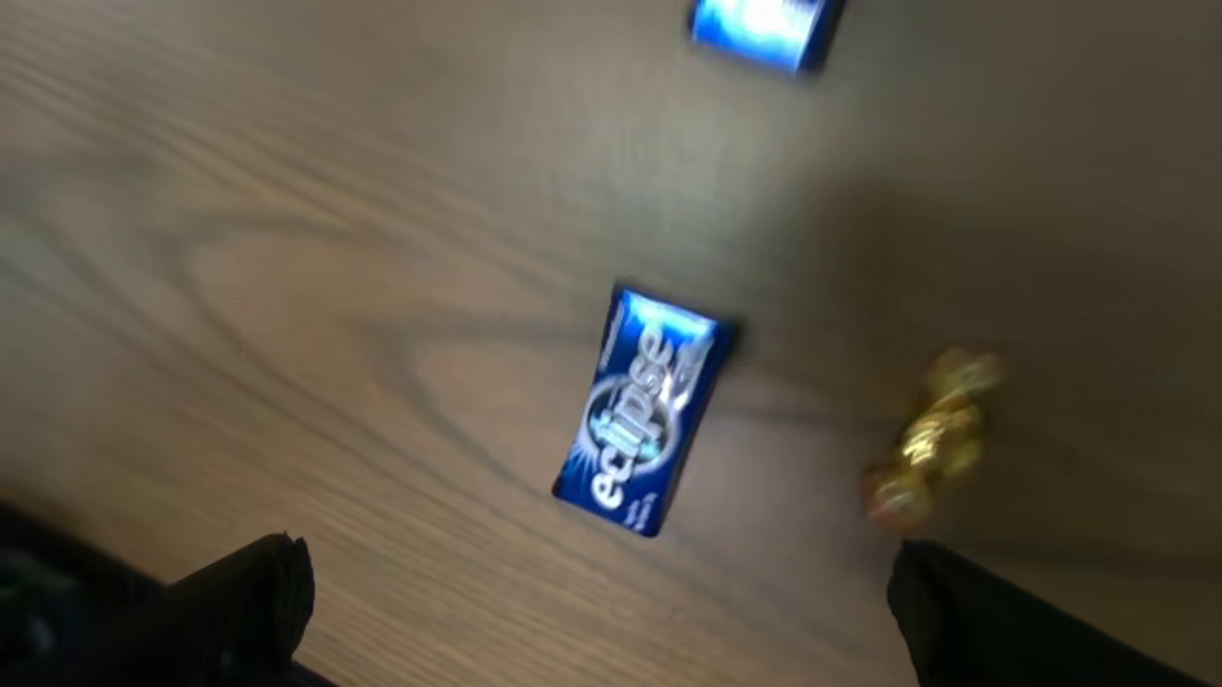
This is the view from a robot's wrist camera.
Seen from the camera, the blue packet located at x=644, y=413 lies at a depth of 18.9 centimeters.
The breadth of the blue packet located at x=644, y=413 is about 3.5 centimeters.
